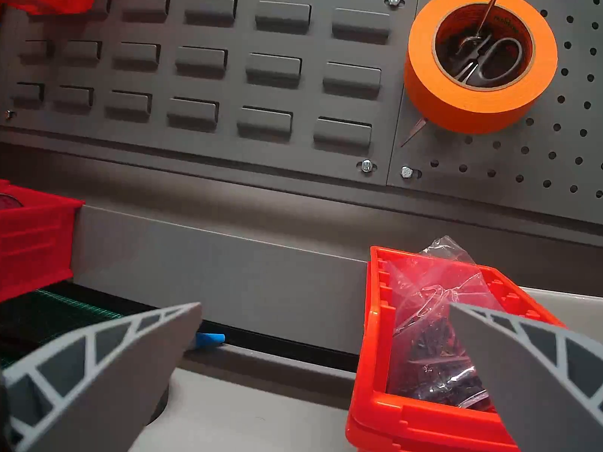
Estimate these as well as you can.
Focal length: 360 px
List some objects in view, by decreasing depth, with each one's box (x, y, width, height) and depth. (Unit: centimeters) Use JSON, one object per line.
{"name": "scissors", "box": [449, 34, 75, 55], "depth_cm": 28.3}
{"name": "clear plastic bag", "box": [387, 237, 116, 173], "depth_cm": 20.0}

